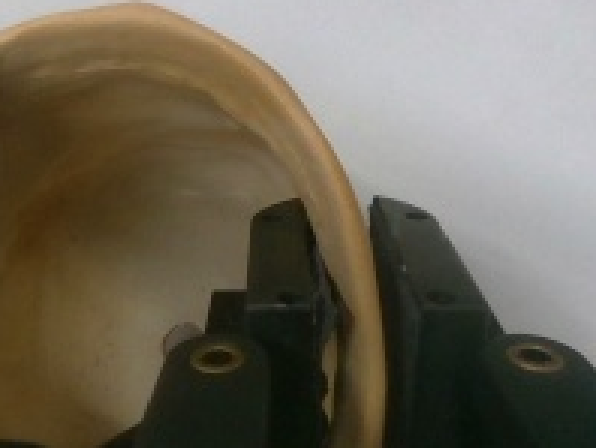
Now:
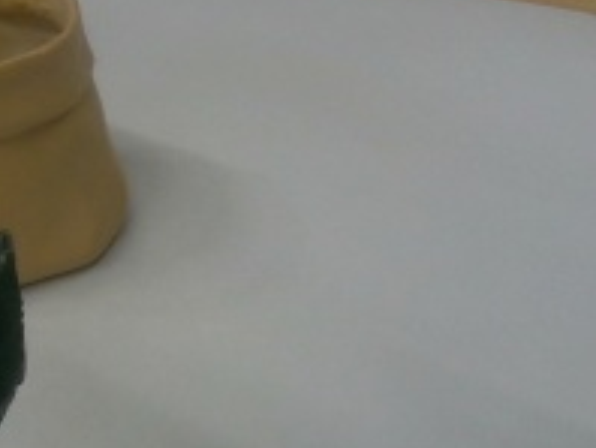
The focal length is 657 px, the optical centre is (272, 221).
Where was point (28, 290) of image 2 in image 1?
out of view
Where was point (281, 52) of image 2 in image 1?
[462, 167]
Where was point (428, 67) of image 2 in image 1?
out of view
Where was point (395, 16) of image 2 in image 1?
out of view
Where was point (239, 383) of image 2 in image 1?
out of view
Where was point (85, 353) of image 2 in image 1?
out of view
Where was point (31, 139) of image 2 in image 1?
out of view
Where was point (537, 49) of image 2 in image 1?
out of view
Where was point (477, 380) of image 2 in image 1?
out of view
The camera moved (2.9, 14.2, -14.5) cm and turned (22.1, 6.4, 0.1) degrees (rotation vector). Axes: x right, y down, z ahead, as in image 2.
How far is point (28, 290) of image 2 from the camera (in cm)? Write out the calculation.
Same point in image 1: out of view, so can't triangulate
Depth ≈ 20.8 cm
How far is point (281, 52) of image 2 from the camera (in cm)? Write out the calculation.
Same point in image 1: (462, 167)
Lens distortion: small
With the camera's turn undone = (462, 167) rotated by (-22.1, -6.4, -0.1) degrees = (390, 425)
Parallax in y = 425 - 52 = 373 px
Pixels from centre = 425 - 221 = 204 px
Depth = (focal length × move down - pixels from centre × move ahead) / parallax = (657 × 14.2 - 204 × (-14.5)) / 373 = (9329.4 - (-2958)) / 373 = 12287.4 / 373 = 32.9 cm
